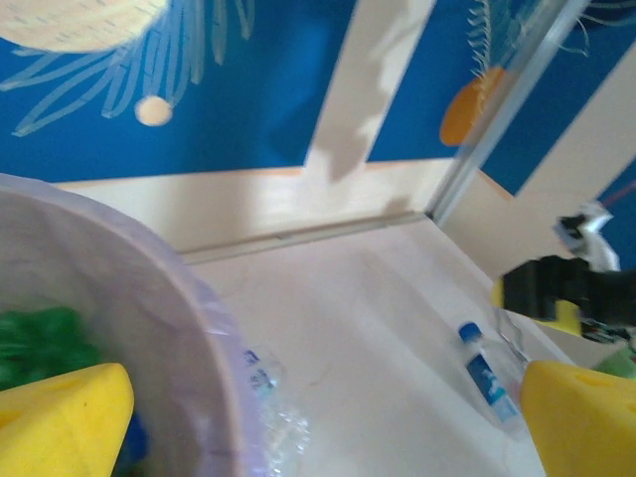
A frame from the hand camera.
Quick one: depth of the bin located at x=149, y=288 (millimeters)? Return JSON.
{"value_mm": 176}

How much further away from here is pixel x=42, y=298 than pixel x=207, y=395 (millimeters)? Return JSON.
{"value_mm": 58}

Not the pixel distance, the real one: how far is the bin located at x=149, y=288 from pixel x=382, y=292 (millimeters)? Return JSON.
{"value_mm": 503}

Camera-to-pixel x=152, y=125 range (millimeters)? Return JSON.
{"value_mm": 440}

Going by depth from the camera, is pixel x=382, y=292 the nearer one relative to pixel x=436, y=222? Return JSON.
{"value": true}

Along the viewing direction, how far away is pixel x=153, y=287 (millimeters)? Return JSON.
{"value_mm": 175}

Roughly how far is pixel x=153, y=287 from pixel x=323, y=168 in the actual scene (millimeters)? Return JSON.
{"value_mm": 487}

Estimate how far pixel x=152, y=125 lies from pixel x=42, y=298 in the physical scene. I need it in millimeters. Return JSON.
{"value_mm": 283}

